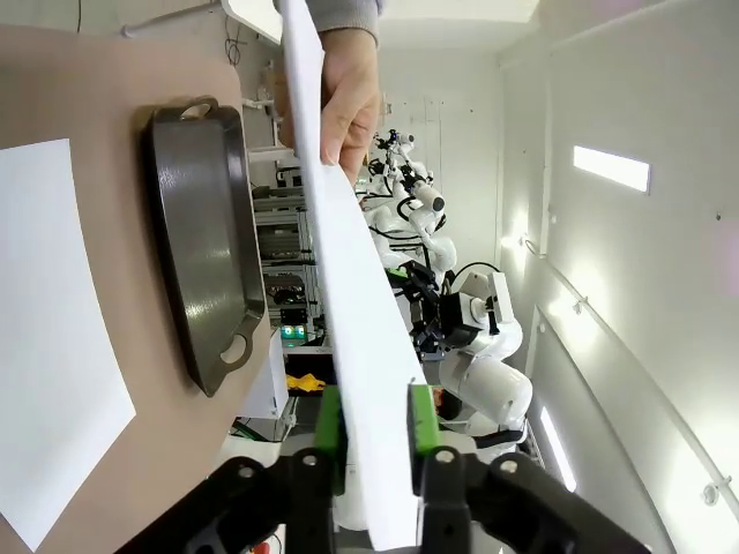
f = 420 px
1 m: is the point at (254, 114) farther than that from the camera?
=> Yes
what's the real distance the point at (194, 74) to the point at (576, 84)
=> 3.52 m
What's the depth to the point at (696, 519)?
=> 1.65 m
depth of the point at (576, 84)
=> 3.00 m
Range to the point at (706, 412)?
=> 1.74 m
